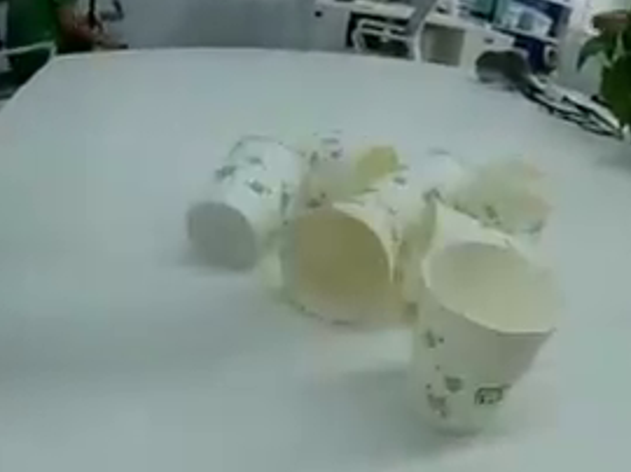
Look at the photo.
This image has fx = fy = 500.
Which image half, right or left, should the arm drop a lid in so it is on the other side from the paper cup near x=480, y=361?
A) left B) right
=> A
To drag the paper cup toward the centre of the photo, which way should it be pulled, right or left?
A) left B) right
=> A
